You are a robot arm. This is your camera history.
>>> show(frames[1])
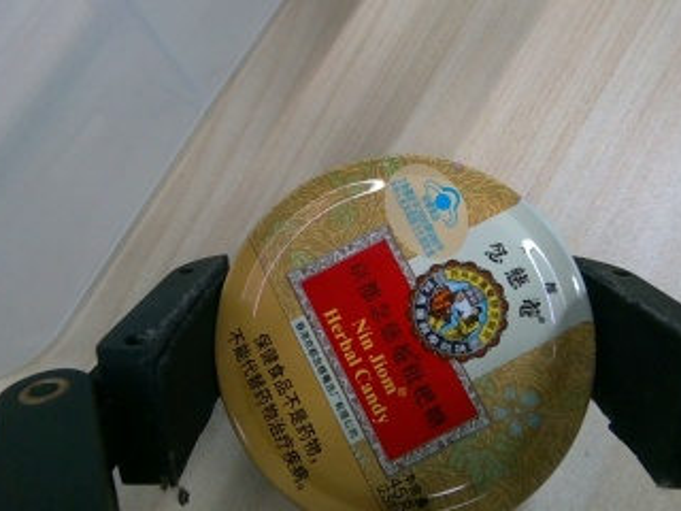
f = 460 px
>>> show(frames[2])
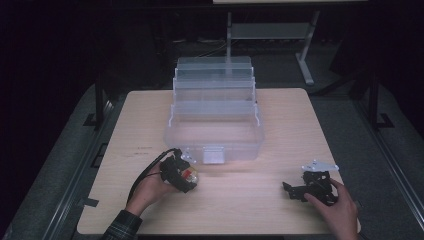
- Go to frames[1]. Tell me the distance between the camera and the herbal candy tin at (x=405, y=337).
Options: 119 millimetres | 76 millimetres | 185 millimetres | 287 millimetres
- 76 millimetres
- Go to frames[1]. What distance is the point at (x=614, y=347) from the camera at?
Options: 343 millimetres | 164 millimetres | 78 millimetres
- 78 millimetres
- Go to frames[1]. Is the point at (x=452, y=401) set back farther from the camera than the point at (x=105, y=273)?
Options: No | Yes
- No
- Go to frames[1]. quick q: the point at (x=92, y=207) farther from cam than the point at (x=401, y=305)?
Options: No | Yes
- Yes
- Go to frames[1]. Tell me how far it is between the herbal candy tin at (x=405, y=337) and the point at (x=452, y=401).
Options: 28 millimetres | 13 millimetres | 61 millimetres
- 13 millimetres
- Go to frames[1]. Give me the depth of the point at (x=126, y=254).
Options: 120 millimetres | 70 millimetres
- 120 millimetres
